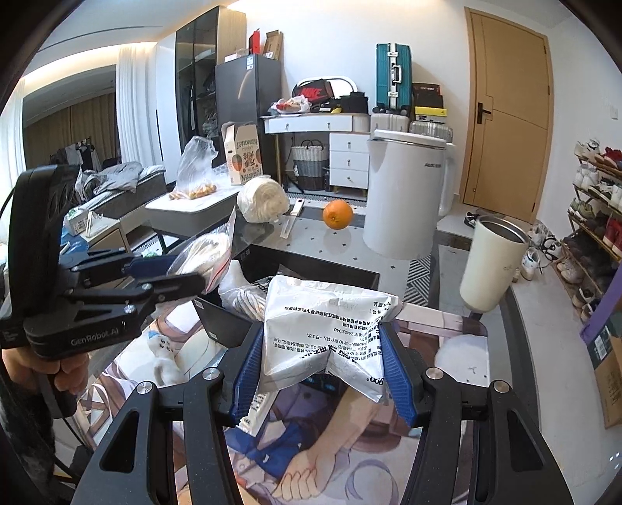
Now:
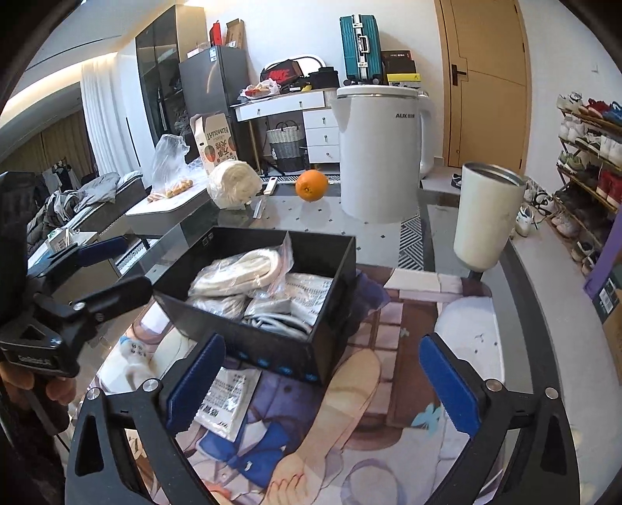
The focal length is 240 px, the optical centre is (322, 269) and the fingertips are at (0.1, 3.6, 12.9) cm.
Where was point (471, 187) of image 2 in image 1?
[481, 240]
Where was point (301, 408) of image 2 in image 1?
[318, 413]
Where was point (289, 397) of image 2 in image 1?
[307, 402]
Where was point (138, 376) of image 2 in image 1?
[167, 370]
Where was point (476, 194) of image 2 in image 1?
[484, 246]
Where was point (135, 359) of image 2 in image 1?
[163, 354]
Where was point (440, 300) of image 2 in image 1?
[442, 335]
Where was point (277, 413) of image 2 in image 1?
[297, 414]
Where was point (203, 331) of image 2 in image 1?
[235, 334]
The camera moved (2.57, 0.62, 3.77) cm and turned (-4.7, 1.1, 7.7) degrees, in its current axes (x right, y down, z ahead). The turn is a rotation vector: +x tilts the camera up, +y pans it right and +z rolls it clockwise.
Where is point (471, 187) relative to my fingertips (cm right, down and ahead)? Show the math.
In image 1: (481, 240)
Lens distortion: too large to triangulate
Depth by eye ≈ 21.4 cm
Right of the camera ≈ 16.3 cm
Down from the camera ≈ -8.9 cm
From the fingertips = (right, down, depth) - fingertips = (16.3, -8.9, 21.4) - (0.1, 3.6, 12.9) = (16.2, -12.5, 8.5) cm
Would closing now pinch that exact spot? no
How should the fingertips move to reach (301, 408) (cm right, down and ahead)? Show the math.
In image 1: (318, 413)
Lens distortion: too large to triangulate
Depth by eye ≈ 16.8 cm
Right of the camera ≈ -1.7 cm
Down from the camera ≈ 11.2 cm
From the fingertips = (right, down, depth) - fingertips = (-1.7, 11.2, 16.8) - (0.1, 3.6, 12.9) = (-1.8, 7.6, 3.9) cm
Would closing now pinch that exact spot? no
